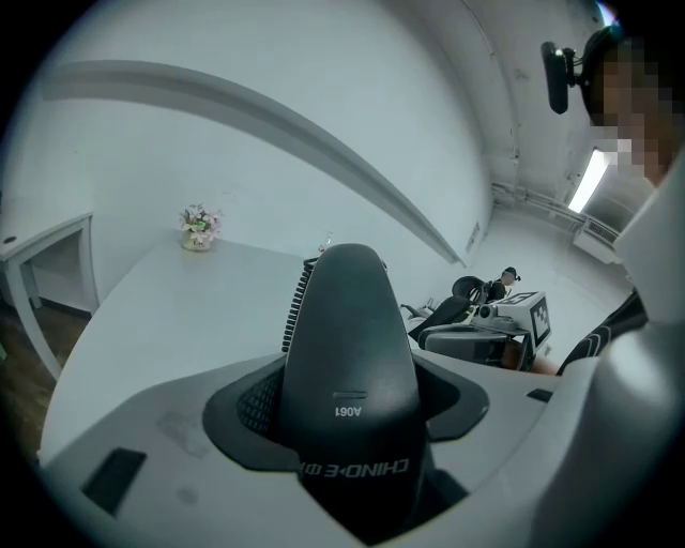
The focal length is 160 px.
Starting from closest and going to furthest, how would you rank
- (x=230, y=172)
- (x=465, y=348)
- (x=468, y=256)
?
1. (x=465, y=348)
2. (x=230, y=172)
3. (x=468, y=256)

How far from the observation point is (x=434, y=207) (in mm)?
1340

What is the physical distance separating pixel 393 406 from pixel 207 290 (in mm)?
525

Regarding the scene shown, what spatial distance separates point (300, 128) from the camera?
0.676m

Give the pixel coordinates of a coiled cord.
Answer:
(295, 305)

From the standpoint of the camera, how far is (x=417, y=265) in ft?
6.227

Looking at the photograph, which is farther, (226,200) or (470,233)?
(470,233)

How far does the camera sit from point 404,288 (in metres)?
1.939

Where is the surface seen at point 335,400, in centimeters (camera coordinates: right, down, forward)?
(-0.5, 6.6, 7.1)

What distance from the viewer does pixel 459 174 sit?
1.366 meters

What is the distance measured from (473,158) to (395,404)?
2.510 m

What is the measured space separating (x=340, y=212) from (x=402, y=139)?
0.666 m

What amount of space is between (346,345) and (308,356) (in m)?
0.023

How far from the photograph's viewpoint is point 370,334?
9.4 cm

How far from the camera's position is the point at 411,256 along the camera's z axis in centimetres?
173.1

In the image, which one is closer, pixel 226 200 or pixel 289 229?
pixel 226 200

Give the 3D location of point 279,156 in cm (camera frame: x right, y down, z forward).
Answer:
(-34.1, -62.0, 71.5)

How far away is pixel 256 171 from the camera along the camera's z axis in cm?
69.3
